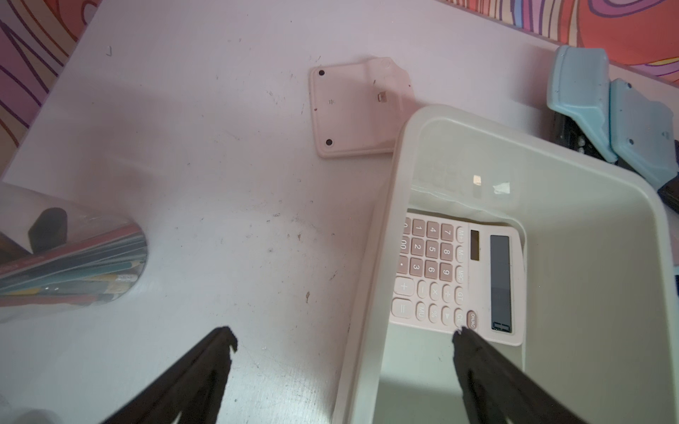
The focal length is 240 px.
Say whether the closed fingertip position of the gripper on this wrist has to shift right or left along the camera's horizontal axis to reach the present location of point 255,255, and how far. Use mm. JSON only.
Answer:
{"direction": "left", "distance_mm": 94}

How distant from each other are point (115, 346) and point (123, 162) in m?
0.174

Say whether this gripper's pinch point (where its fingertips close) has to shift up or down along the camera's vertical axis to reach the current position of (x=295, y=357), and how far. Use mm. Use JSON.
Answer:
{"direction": "down", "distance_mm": 94}

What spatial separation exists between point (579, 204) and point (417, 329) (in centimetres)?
20.0

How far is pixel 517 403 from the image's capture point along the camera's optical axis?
0.210ft

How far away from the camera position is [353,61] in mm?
340

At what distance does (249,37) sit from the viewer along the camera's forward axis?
0.320 meters

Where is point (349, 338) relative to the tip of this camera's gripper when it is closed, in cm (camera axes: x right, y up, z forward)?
(0.9, -8.0, 16.0)

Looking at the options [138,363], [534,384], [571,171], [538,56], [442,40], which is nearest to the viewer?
[534,384]

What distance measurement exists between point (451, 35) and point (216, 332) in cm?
48.0

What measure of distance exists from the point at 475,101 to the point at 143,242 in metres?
0.460

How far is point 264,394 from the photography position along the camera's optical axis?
0.769 ft

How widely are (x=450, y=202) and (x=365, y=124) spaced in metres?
0.136

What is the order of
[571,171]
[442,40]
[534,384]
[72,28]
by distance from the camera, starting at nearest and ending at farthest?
[534,384] → [571,171] → [72,28] → [442,40]

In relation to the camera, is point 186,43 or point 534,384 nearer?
point 534,384

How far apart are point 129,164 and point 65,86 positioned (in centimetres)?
11.5

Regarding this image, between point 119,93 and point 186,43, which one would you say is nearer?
point 119,93

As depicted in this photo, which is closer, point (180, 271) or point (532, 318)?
point (180, 271)

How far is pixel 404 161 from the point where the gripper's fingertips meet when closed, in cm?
12.0

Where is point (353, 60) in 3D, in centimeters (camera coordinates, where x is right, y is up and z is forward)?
(1.8, 19.9, 34.1)

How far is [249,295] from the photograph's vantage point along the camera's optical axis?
9.89 inches

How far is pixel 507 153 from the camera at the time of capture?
0.201 meters

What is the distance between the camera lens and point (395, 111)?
0.293 metres

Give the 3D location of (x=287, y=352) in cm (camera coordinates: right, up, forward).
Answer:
(-5.5, -13.9, 24.6)

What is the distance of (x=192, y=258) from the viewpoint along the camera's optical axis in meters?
0.250

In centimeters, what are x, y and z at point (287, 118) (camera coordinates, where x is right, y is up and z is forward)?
(-6.8, 10.8, 30.4)

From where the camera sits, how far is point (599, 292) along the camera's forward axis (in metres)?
0.212
